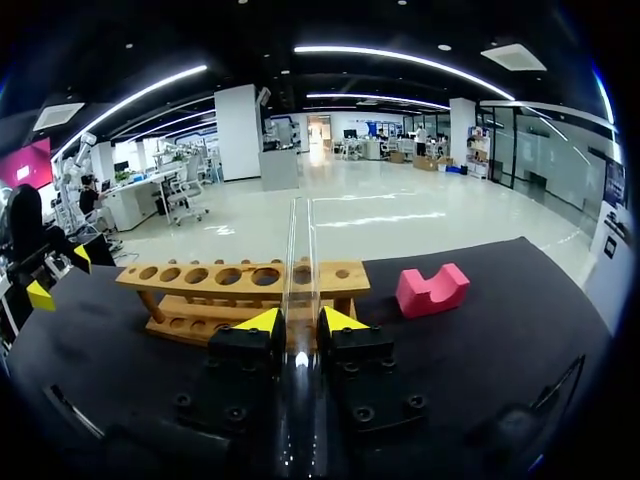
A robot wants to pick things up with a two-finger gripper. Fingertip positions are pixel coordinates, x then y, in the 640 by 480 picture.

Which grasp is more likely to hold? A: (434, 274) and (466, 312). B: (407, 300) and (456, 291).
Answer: A

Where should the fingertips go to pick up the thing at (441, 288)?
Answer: [[427, 277], [440, 318]]

